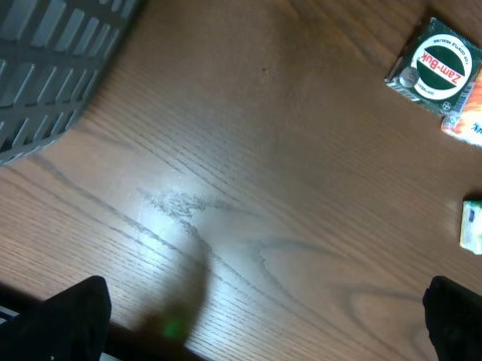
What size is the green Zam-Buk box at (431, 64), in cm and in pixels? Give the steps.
True size ≈ 7.0 cm
Edge pixels: (406, 48), (470, 89)
Size in the image = √((470 − 406)² + (89 − 48)²) = 76 px
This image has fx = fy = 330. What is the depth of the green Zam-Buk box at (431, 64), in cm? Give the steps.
Distance = focal length × true size / size in the image = 330 × 7.0 / 76 = 30.4 cm
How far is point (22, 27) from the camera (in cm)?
15.2
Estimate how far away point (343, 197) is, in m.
0.337
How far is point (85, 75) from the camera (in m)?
0.261
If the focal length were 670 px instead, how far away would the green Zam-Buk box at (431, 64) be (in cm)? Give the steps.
Distance = focal length × true size / size in the image = 670 × 7.0 / 76 = 61.7 cm
